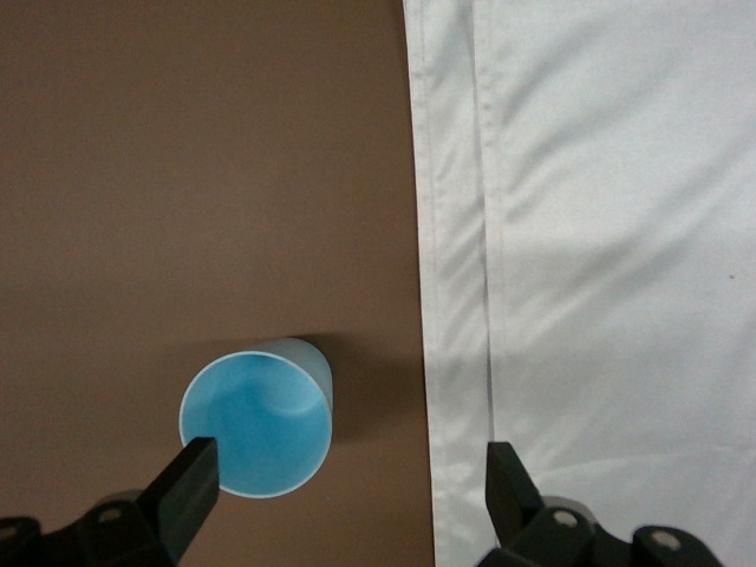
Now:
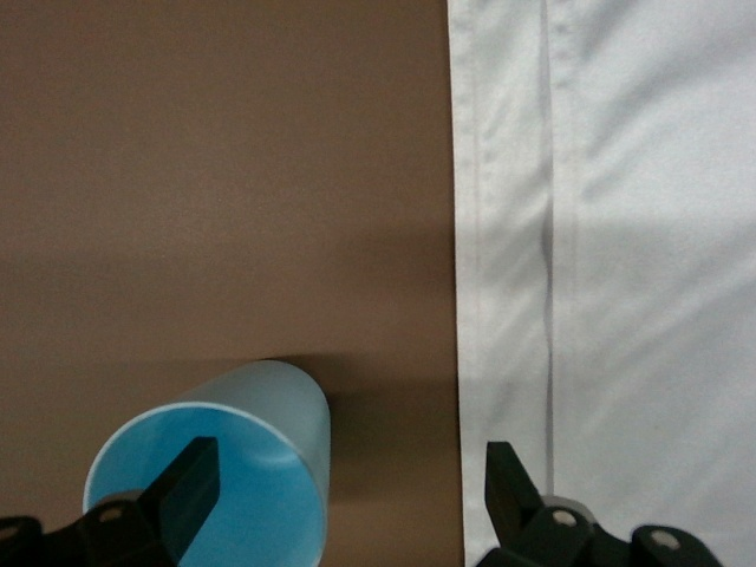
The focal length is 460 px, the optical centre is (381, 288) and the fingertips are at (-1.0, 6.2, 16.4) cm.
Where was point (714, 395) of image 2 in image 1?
[604, 357]
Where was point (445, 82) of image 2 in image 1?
[410, 141]
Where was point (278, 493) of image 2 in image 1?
[294, 430]
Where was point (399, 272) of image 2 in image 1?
[380, 274]
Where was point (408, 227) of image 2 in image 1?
[385, 242]
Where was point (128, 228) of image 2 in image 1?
[186, 245]
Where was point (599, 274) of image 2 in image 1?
[520, 273]
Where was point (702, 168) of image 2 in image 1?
[588, 199]
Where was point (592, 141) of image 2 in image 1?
[511, 181]
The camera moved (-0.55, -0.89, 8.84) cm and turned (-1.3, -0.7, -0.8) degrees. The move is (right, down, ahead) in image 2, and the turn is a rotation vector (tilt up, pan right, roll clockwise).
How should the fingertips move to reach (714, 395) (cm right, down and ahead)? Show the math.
Match in image 1: (604, 357)
Lens distortion: small
Without the rotation = (604, 357) rotated by (1.3, 0.7, 0.8) degrees = (609, 350)
Shift in x = 609 - 714 = -105 px
Pixels from centre = 609 - 381 = 228 px
Depth = (focal length * move right - pixels from centre * move ahead) / shift = (460 * (-0.55) - 228 * 8.84) / (-105) = (-253 - 2015.52) / (-105) = -2268.52 / (-105) = 21.6 cm
Right of the camera ≈ 15.8 cm
Down from the camera ≈ 5.1 cm
From the fingertips = (right, down, depth) - fingertips = (15.8, 5.1, 21.6) - (-1.0, 6.2, 16.4) = (16.8, -1.1, 5.2) cm
Between the fingers? no
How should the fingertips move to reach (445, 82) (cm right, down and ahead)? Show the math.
Match in image 1: (410, 141)
Lens distortion: small
Without the rotation = (410, 141) rotated by (1.3, 0.7, 0.8) degrees = (418, 130)
Shift in y = 130 - 82 = 48 px
Pixels from centre = 130 - 288 = -158 px
Depth = (focal length * move down - pixels from centre * move ahead) / shift = (460 * (-0.89) - (-158) * 8.84) / 48 = (-409.4 - (-1396.72)) / 48 = 987.32 / 48 = 20.6 cm
Right of the camera = (x - centre x) * depth / focal length = (445 - 381) * 20.6 / 460 = 2.9 cm
Down from the camera = (y - centre y) * depth / focal length = (82 - 288) * 20.6 / 460 = -9.2 cm
From the fingertips = (right, down, depth) - fingertips = (2.9, -9.2, 20.6) - (-1.0, 6.2, 16.4) = (3.9, -15.4, 4.2) cm
Between the fingers? no
